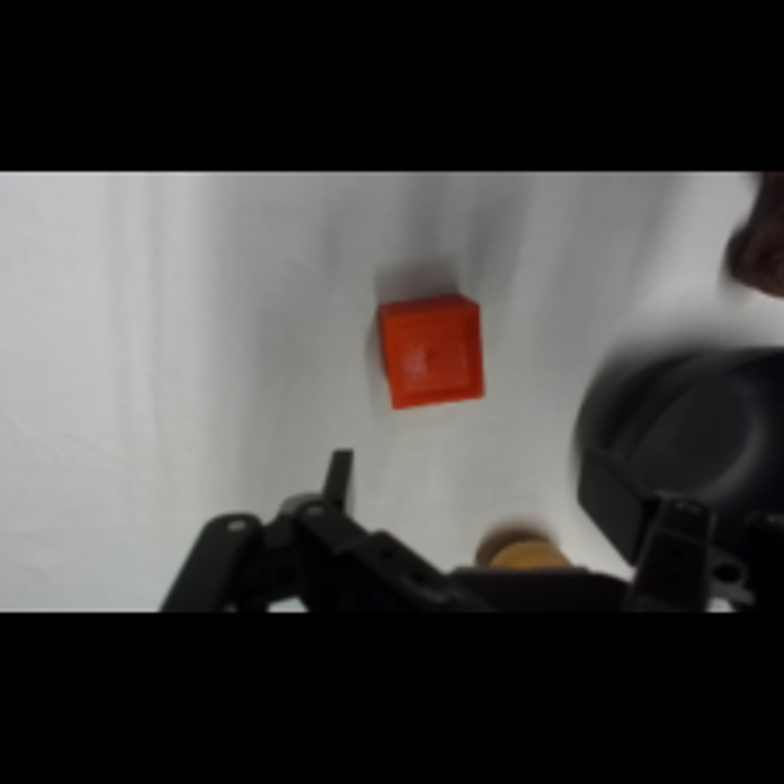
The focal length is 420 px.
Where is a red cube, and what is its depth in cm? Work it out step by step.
Location: (432, 348)
Opposite edges: (382, 356), (482, 344)
Apparent size = √((482 − 382)² + (356 − 344)²) = 101 px
True size ≈ 5.8 cm
Distance = focal length × true size / apparent size = 420 × 5.8 / 101 = 24.1 cm
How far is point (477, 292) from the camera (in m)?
0.281
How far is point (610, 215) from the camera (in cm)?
26.8
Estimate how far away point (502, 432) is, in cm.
31.5
